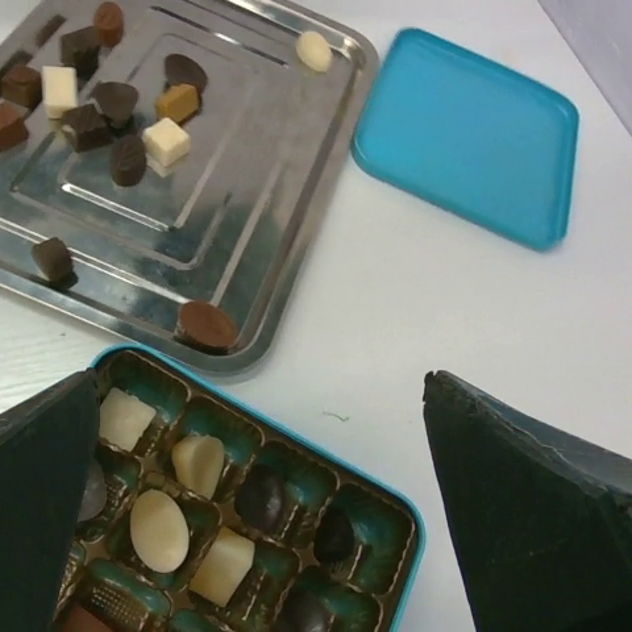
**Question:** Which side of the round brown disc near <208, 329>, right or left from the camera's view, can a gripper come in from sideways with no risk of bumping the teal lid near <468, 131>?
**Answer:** Left

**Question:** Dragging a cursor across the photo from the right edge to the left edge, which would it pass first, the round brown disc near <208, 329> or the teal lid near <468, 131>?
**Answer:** The teal lid

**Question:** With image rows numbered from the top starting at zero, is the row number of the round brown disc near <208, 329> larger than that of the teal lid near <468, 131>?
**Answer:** Yes

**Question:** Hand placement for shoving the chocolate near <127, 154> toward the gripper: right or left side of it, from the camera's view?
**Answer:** Left

